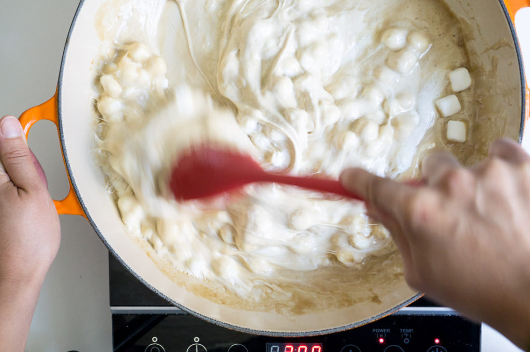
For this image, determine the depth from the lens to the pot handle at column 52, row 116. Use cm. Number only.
34.0

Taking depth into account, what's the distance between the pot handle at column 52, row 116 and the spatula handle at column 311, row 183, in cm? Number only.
17.7

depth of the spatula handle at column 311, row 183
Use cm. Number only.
32.3

